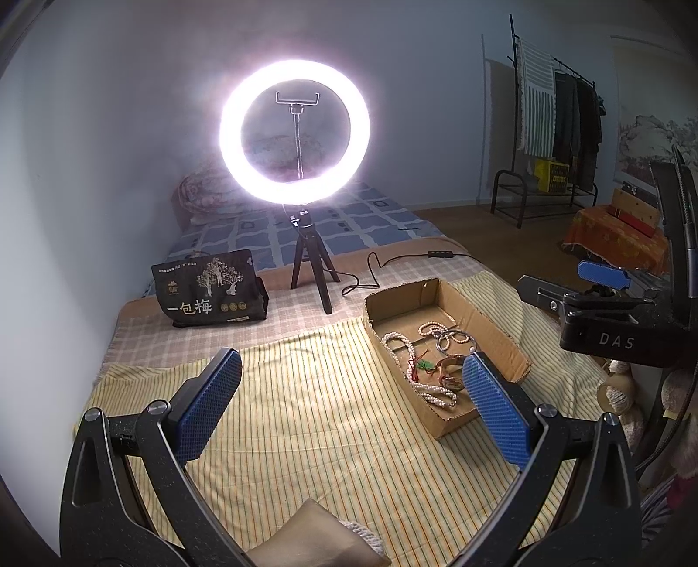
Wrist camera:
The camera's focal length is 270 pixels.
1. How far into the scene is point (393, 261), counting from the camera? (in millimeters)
roughly 694 mm
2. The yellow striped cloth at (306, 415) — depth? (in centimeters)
roughly 34.2 cm
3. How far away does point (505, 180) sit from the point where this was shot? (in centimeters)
roughly 194.1 cm
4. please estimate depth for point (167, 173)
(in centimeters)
roughly 94.2 cm
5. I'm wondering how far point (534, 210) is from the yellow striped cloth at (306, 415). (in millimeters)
roughly 2529 mm
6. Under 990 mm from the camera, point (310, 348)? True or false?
true
